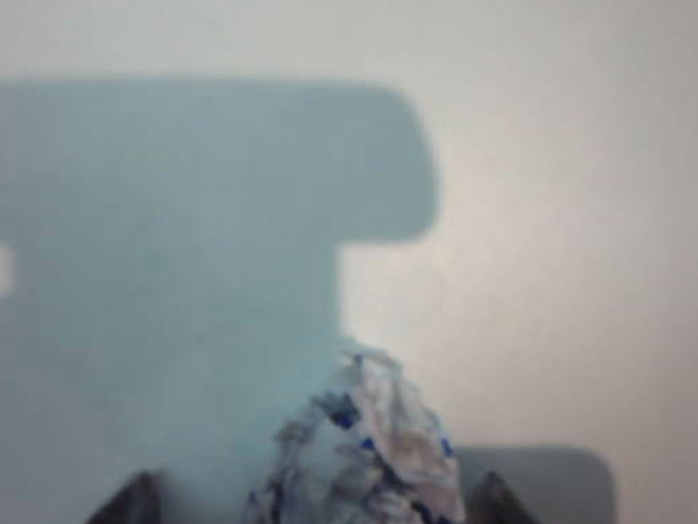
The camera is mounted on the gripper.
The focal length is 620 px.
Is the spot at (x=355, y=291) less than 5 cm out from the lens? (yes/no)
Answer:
No
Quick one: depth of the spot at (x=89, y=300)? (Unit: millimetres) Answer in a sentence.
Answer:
The range from the camera to the spot at (x=89, y=300) is 108 mm.
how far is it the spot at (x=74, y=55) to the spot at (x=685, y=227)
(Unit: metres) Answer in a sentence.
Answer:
The straight-line distance between the spot at (x=74, y=55) and the spot at (x=685, y=227) is 0.107 m.
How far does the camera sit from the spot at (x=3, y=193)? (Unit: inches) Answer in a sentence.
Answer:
From where the picture was taken, the spot at (x=3, y=193) is about 4.2 in away.
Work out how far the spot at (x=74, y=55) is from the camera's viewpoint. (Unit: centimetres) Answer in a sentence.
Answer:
The spot at (x=74, y=55) lies at roughly 10.4 cm from the camera.
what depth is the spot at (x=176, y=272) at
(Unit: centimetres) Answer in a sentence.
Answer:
Looking through the camera, the spot at (x=176, y=272) is about 10.7 cm away.
